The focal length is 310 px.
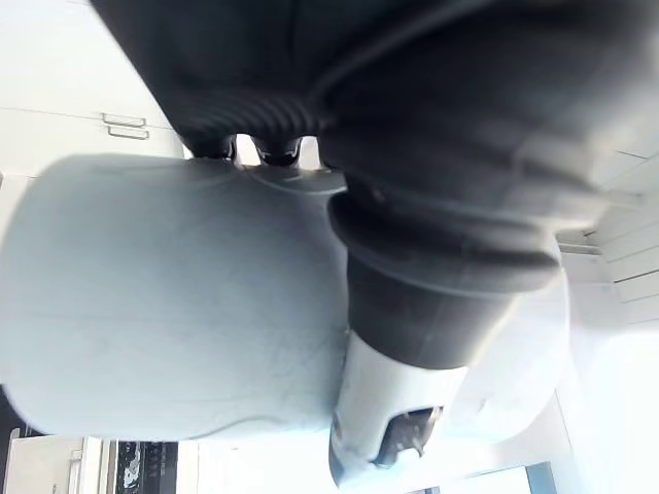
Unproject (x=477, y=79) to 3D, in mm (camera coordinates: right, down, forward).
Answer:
(19, -24, 42)

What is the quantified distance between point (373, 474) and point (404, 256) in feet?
0.205

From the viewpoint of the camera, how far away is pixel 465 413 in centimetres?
9.7

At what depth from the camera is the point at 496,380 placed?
0.307 feet

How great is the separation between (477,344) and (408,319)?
17 mm

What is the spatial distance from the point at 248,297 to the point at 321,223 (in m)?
0.028

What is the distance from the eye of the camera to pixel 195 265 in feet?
0.264

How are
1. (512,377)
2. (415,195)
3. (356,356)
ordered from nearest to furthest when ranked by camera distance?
(415,195) → (356,356) → (512,377)

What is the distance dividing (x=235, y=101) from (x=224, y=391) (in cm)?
7.2

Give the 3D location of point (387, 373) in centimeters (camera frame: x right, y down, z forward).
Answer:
(1.0, 2.5, 6.7)

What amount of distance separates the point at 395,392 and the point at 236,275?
1.90 inches

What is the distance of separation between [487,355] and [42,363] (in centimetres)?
11.8

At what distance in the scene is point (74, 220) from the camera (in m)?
0.080

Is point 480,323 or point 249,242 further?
point 249,242

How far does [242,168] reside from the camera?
0.092 m

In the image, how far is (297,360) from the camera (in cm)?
8.5

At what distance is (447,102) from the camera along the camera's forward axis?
0.044 metres

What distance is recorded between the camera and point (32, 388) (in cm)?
7.8

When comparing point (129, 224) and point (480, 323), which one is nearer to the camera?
point (480, 323)

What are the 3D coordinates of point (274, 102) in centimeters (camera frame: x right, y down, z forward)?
(-1.3, -3.2, 6.4)

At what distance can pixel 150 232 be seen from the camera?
0.081m

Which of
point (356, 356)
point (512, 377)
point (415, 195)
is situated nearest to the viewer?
point (415, 195)
